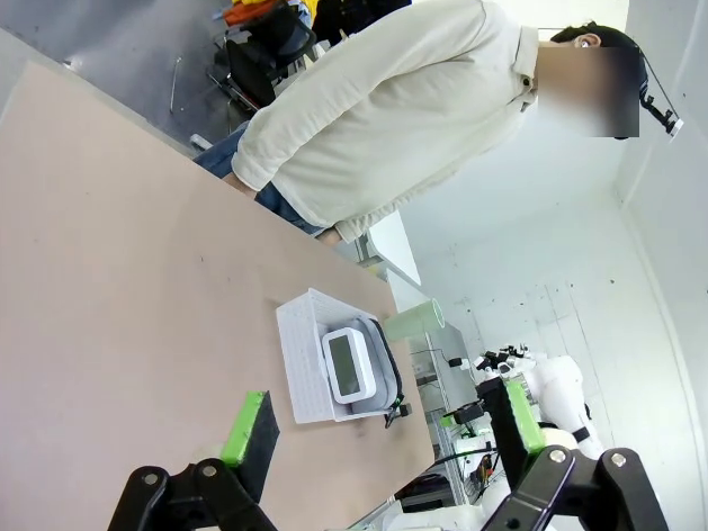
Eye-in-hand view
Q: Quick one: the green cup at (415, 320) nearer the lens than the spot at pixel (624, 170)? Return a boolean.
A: True
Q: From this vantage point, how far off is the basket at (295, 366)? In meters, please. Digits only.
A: 0.62
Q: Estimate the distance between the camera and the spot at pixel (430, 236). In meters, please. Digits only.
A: 4.03
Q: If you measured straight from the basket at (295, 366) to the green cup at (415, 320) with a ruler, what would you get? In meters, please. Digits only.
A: 0.55
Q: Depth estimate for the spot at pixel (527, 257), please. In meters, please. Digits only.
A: 3.77
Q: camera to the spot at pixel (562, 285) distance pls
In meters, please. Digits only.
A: 3.50
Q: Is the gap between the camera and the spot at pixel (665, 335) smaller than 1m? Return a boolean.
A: False
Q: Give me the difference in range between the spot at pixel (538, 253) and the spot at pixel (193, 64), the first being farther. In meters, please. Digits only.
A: 1.36
